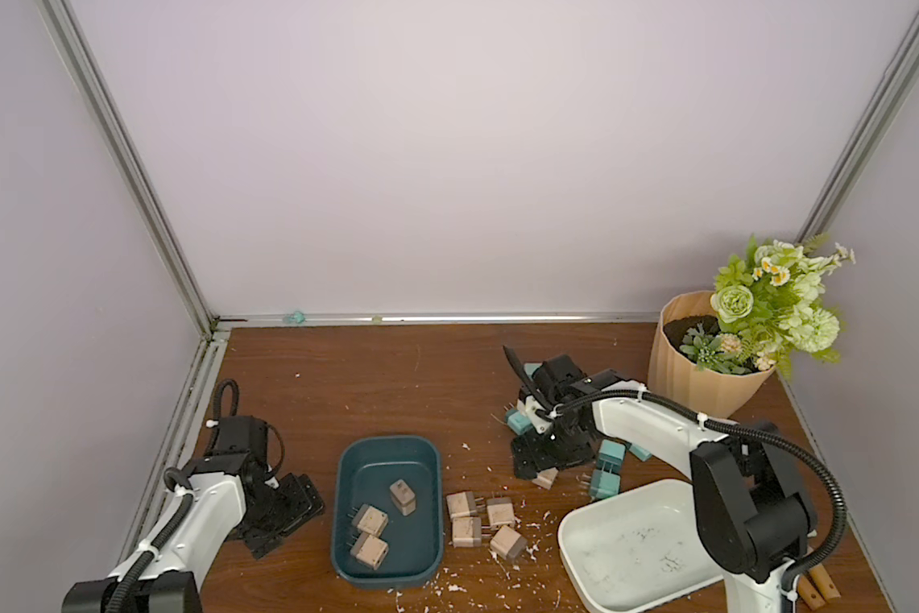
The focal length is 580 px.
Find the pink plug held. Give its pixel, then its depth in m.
(370, 518), 0.916 m
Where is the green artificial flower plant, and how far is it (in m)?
(766, 303), 0.871 m
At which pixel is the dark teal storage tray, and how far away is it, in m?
(368, 467), 0.995 m
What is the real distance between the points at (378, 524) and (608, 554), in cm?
36.0
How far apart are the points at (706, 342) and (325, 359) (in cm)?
70.8
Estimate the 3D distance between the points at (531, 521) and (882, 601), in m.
0.529
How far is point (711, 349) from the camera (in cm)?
92.1
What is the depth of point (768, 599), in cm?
57.4
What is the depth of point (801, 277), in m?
0.844
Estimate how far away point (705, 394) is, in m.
0.942
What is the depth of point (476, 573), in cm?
89.2
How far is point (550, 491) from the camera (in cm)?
97.8
